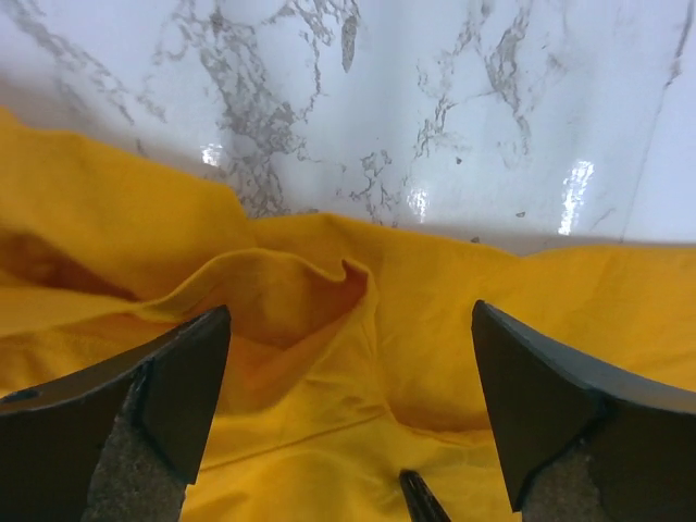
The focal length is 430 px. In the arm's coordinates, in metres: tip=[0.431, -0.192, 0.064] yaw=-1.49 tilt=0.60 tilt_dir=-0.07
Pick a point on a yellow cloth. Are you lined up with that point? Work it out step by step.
Yellow cloth: pixel (351, 386)
Where the gripper would land, going straight down: (342, 286)
Gap right in the image ~ 0.003 m
Gap up in the image ~ -0.045 m
Image right, in the arm's axes = (cos(yaw), sin(yaw)) = (cos(-1.49), sin(-1.49)) = (0.081, -0.997)
Image up, in the arm's axes = (-sin(yaw), cos(yaw)) = (0.997, 0.081)
Move = gap right * image right + gap up * image up = 0.003 * (0.081, -0.997) + (-0.045) * (0.997, 0.081) = (-0.045, -0.007) m
New position = tip + move = (0.431, -0.192) + (-0.045, -0.007) = (0.386, -0.199) m
Distance to move = sqrt((-0.045)**2 + (-0.007)**2) = 0.046 m
Lined up (within 0.02 m)? 0.046 >= 0.02, so no
